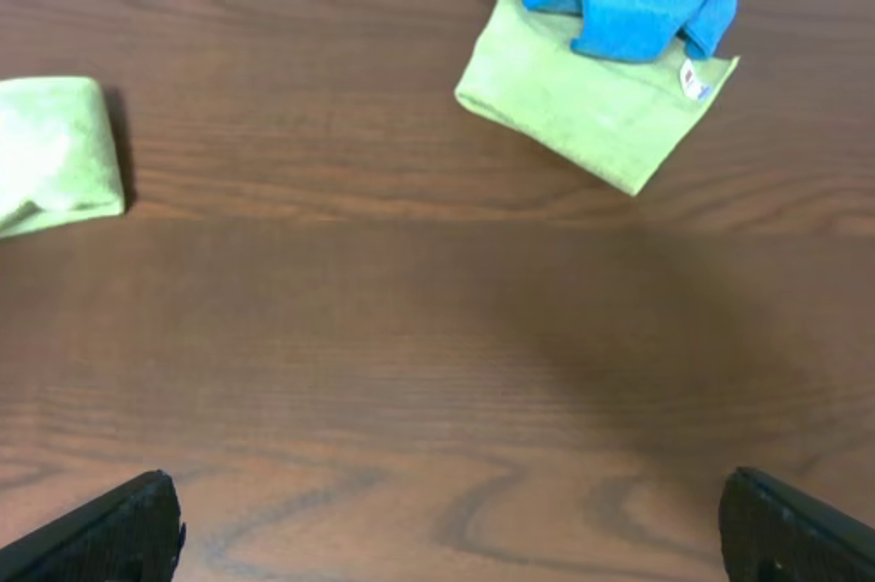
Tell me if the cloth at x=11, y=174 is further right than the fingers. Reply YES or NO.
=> NO.
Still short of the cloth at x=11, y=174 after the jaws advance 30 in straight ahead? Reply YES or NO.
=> NO.
